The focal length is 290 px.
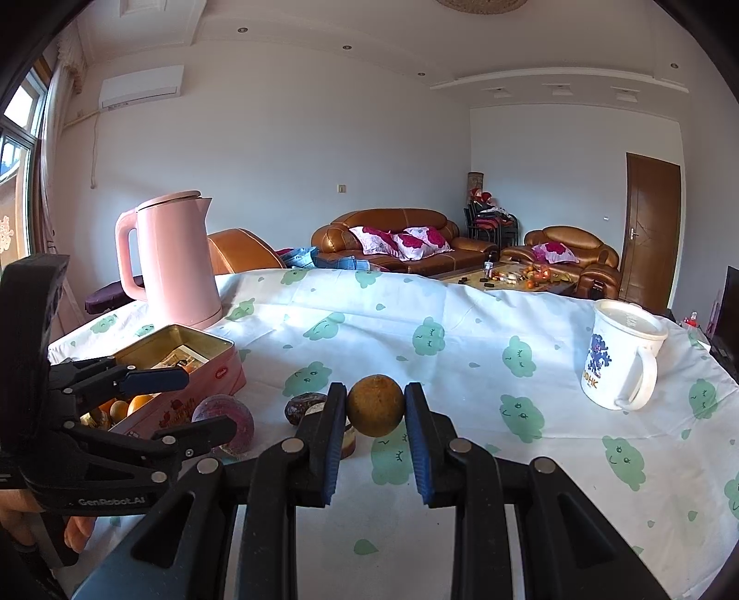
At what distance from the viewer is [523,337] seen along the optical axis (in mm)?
330

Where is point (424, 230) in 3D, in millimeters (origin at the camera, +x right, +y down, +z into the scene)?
(579, -982, 3035)

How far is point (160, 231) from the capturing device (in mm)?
329

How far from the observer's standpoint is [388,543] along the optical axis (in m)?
0.129

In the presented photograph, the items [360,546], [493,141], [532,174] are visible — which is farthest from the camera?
[493,141]

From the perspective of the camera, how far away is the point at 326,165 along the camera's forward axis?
2.627 metres

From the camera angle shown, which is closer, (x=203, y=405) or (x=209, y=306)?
(x=203, y=405)

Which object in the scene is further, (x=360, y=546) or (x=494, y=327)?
(x=494, y=327)

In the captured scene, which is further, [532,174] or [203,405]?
[532,174]

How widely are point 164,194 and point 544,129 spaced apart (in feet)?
15.584

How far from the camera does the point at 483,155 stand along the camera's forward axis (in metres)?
3.810

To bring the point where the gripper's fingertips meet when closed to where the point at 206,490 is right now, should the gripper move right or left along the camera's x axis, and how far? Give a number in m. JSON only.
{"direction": "left", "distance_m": 0.044}

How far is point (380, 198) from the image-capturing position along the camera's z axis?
316.1cm

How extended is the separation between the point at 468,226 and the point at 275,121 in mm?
3023

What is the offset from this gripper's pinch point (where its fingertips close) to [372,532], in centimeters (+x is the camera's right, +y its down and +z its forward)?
(-0.1, 9.4, 0.8)

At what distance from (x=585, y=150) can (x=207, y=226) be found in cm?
467.9

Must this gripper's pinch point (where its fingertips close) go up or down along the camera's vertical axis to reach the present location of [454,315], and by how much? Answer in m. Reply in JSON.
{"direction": "up", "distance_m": 0.039}

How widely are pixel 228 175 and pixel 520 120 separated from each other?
4.086m

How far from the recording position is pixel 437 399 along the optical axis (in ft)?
0.841

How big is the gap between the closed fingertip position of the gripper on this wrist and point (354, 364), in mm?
193

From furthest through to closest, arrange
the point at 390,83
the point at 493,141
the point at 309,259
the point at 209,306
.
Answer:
the point at 493,141
the point at 390,83
the point at 309,259
the point at 209,306

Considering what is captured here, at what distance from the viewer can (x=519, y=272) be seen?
6.112ft

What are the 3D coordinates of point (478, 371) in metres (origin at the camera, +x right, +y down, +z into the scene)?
(0.119, 0.061, 0.300)

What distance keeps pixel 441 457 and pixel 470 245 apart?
3559mm

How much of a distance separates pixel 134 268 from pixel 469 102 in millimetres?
4947

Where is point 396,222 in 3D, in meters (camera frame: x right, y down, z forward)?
(0.256, -1.054, 3.017)

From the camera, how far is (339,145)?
263.5 cm
